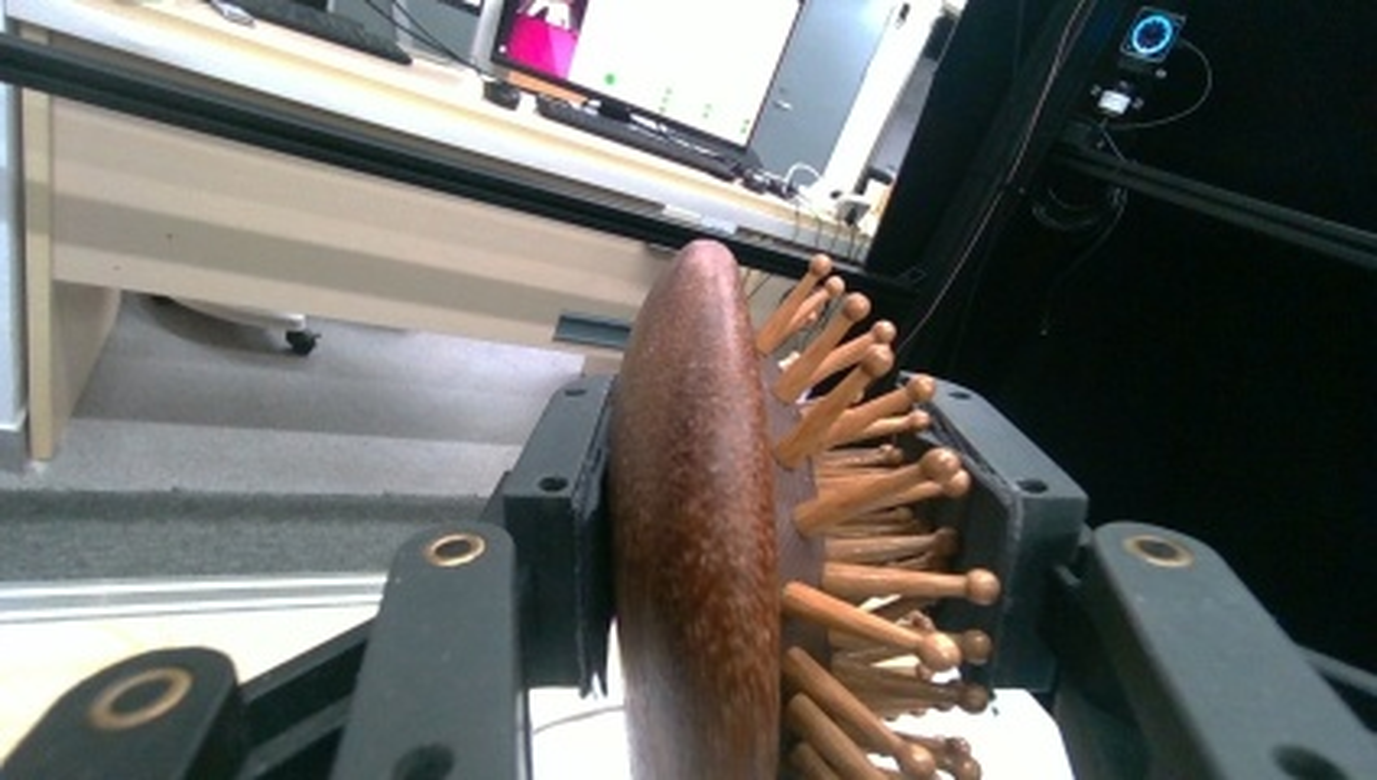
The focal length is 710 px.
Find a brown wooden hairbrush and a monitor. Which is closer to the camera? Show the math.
Brown wooden hairbrush: pixel (807, 674), depth ≈ 8.0 cm
Monitor: pixel (670, 60), depth ≈ 152.4 cm
Depths: 8.0 < 152.4
Closer: brown wooden hairbrush
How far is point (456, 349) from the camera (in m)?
1.932
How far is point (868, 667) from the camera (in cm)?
8.6
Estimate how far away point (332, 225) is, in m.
1.146
